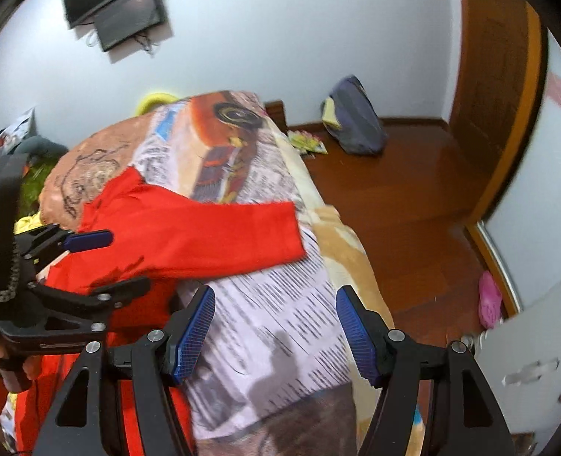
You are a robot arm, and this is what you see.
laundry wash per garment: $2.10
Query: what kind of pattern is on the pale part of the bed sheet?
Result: it has rows of small brownish repeating motifs on a light background.
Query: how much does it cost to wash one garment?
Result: it costs $2.10 per garment.
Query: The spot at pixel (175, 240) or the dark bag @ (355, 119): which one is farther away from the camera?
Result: The dark bag @ (355, 119)
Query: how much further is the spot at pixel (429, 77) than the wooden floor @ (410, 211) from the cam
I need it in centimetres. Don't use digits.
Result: Eighteen centimetres
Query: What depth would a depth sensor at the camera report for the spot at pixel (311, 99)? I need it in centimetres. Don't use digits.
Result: One hundred twenty-five centimetres
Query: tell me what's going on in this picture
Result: a robot gripper with black fingers is over a bed with a red garment spread on patterned bedding, in a room with a brown floor and white walls.
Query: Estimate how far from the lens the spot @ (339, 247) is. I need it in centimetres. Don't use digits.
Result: Twenty-eight centimetres
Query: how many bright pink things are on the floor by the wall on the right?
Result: there's just one.
